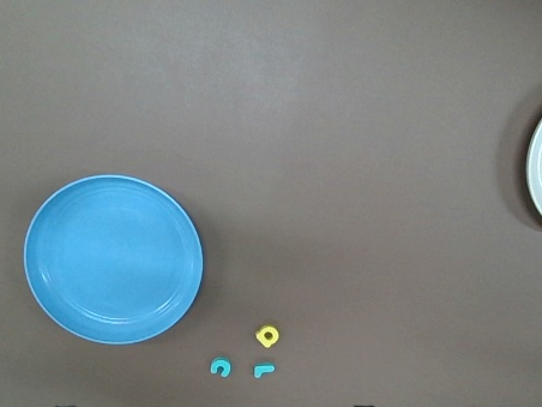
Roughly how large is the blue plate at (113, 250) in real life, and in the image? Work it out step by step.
Actual span ≈ 19.8 cm
Edges: (24, 259), (202, 259)
Apparent span = 202 - 24 = 178 px
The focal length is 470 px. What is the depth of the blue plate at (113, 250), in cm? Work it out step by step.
Distance from the camera = focal length × actual span / apparent span = 470 × 19.8 / 178 = 52.3 cm
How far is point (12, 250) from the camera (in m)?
0.536
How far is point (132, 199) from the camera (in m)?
0.526
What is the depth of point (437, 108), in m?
0.533
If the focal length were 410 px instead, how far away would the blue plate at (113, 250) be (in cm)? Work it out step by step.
Distance from the camera = focal length × actual span / apparent span = 410 × 19.8 / 178 = 45.6 cm
